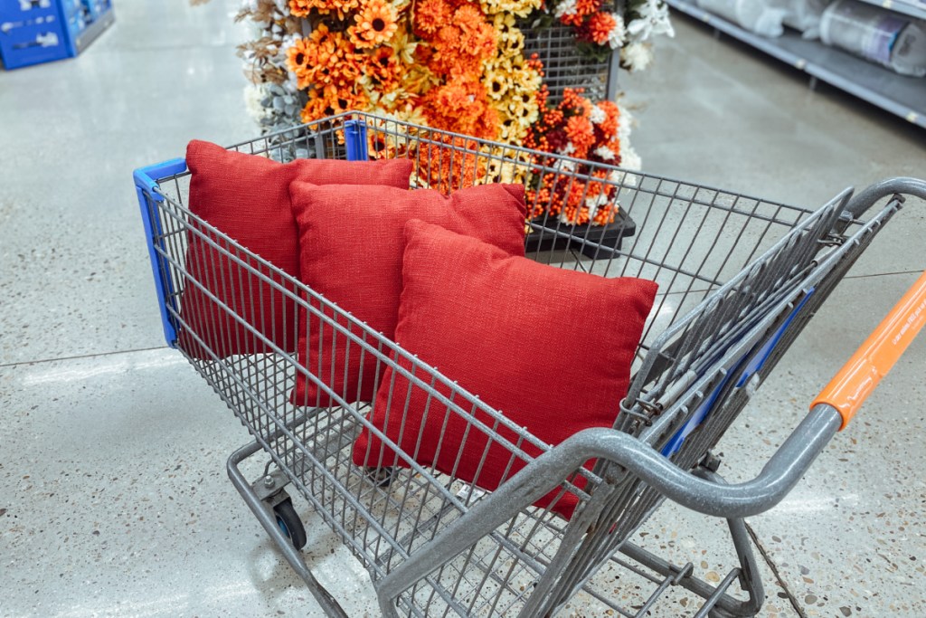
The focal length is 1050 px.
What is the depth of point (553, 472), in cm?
143.1
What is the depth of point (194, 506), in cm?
234.3
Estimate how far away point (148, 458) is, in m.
2.459
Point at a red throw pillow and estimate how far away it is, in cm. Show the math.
Location: (503, 355)
Edge pixels: (355, 444), (656, 288)
Span in pixels = sqrt((656 - 355)**2 + (444 - 288)**2) = 339 px
True span ~ 56.1 cm
Distance = focal length * true span / span in pixels = 1050 * 56.1 / 339 = 173.8 cm
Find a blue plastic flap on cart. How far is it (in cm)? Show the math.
Location: (156, 232)
Edge pixels: (153, 166), (169, 346)
Span in pixels = sqrt((169 - 153)**2 + (346 - 166)**2) = 181 px
True span ~ 35.2 cm
Distance = focal length * true span / span in pixels = 1050 * 35.2 / 181 = 204.2 cm
